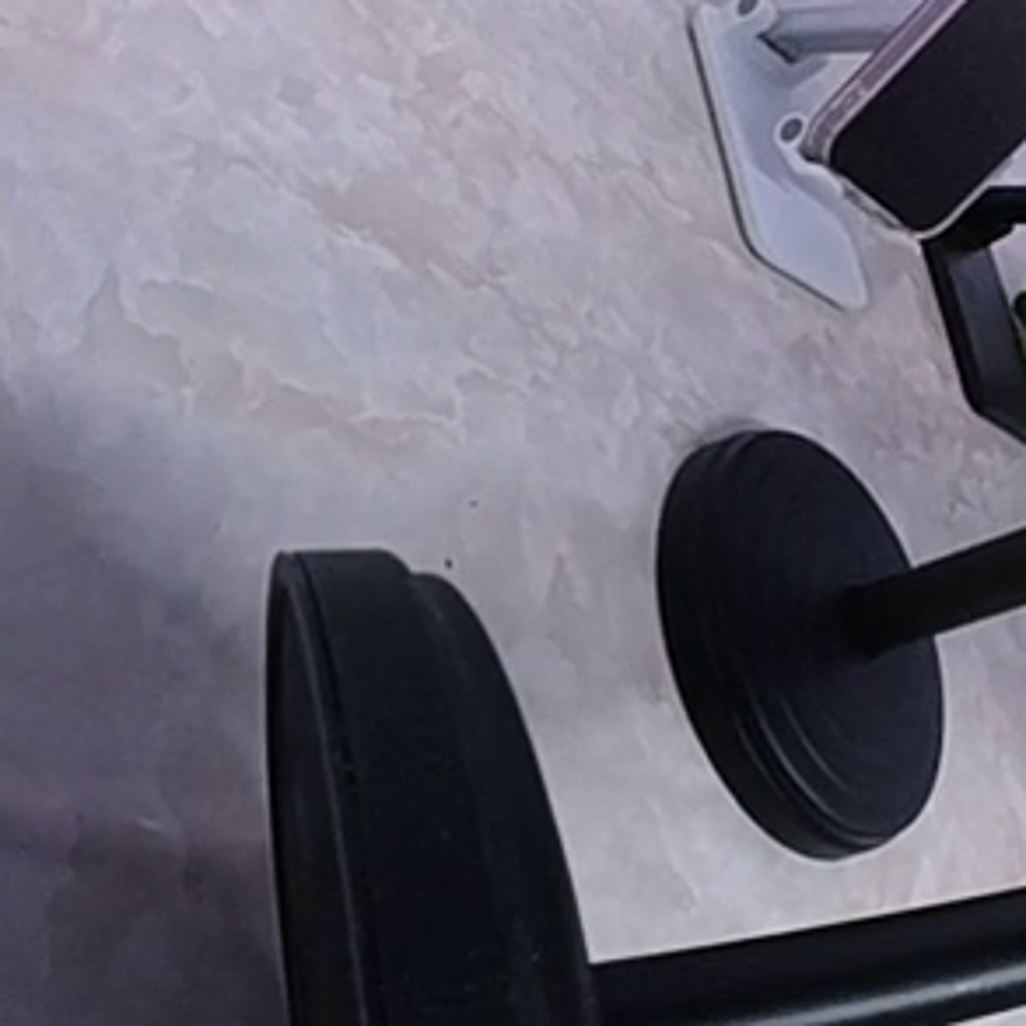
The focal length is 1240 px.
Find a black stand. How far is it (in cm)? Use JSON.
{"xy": [800, 621], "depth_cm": 29.3}
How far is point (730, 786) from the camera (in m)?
0.279
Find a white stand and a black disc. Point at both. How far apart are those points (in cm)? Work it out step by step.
White stand: pixel (768, 71), depth ≈ 40.3 cm
Black disc: pixel (821, 737), depth ≈ 28.8 cm
Gap across the image ≈ 22.5 cm
Depth gap = 40.3 - 28.8 = 11.5 cm
Distance = √(gap across the image² + depth gap²) = √(22.5² + 11.5²) = 25.3 cm
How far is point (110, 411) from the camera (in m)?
0.193
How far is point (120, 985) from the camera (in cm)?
16.7
